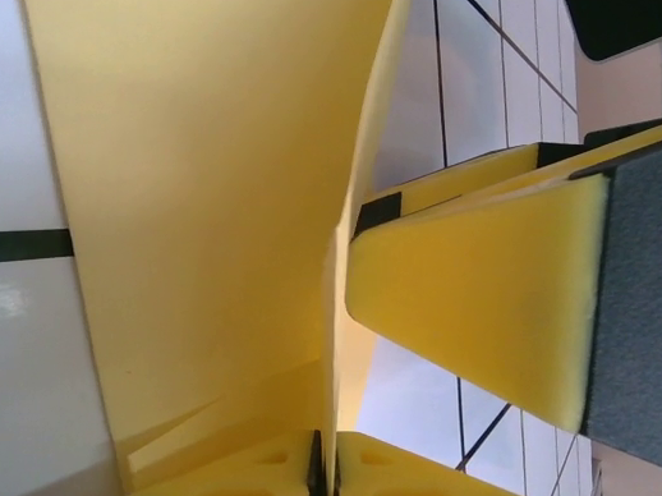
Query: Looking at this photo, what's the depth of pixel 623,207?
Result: 6.7 centimeters
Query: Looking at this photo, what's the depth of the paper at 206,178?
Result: 9.4 centimeters
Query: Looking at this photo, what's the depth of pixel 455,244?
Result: 7.6 centimeters
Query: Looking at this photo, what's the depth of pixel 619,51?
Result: 13.0 centimeters
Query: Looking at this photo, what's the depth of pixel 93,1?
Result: 7.8 centimeters
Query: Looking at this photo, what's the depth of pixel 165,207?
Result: 8.6 centimeters
